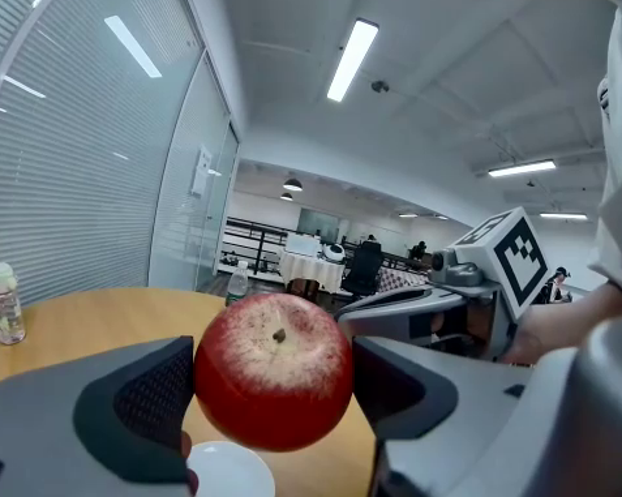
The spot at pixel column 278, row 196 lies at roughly 15 ft from the camera.
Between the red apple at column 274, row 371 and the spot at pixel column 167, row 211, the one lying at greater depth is the spot at pixel column 167, row 211.
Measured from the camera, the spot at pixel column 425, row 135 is 12 ft away.
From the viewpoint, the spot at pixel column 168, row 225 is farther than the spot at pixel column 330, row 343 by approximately 4 ft.
